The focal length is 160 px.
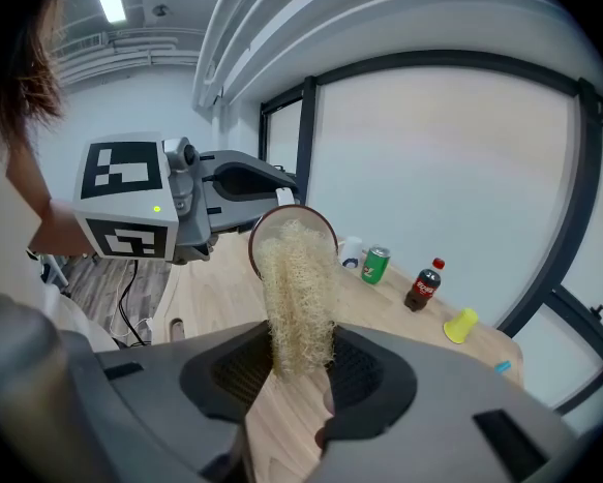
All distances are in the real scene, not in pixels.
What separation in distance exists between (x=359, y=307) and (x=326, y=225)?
0.33m

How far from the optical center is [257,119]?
1589 mm

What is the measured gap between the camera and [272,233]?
0.13 meters

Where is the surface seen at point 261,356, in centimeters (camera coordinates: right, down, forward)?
(-2.5, 7.3, 8.4)

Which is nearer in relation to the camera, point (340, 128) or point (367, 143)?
point (367, 143)

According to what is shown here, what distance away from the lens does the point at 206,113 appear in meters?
1.65

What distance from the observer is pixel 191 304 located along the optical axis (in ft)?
1.03

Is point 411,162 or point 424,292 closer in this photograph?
point 424,292

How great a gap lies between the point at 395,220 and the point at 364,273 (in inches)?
21.45

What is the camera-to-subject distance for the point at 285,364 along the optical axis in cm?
8.9

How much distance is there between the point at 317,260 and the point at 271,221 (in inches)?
2.12

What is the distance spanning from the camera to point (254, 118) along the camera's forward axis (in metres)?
1.57

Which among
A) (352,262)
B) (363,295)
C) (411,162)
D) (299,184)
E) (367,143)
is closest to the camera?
(363,295)

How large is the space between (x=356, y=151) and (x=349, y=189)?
0.848 feet

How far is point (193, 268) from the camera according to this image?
0.43 m

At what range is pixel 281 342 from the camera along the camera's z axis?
0.09 metres

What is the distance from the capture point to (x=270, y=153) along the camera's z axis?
1700 millimetres

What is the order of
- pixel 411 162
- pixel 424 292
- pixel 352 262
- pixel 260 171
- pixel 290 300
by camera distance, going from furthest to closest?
pixel 411 162, pixel 352 262, pixel 424 292, pixel 260 171, pixel 290 300

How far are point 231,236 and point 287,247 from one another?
1.981ft

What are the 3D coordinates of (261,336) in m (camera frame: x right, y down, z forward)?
(-0.025, 0.059, 0.086)

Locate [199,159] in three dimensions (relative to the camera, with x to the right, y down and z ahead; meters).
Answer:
(-0.098, -0.080, 0.125)

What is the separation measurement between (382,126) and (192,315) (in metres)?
1.19

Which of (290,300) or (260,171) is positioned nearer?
(290,300)
